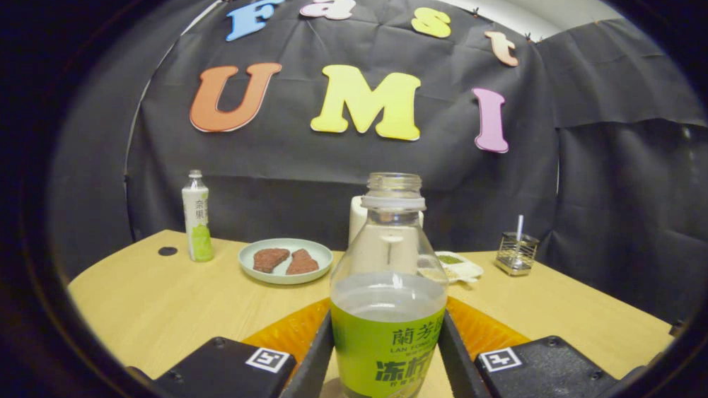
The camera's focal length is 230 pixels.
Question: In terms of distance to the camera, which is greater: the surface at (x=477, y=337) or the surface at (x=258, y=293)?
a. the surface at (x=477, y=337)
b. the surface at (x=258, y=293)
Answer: b. the surface at (x=258, y=293)

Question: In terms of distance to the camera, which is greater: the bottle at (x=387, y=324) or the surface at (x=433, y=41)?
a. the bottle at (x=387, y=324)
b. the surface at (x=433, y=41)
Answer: b. the surface at (x=433, y=41)

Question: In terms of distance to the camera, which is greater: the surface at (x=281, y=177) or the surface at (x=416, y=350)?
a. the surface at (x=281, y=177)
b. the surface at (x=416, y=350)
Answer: a. the surface at (x=281, y=177)

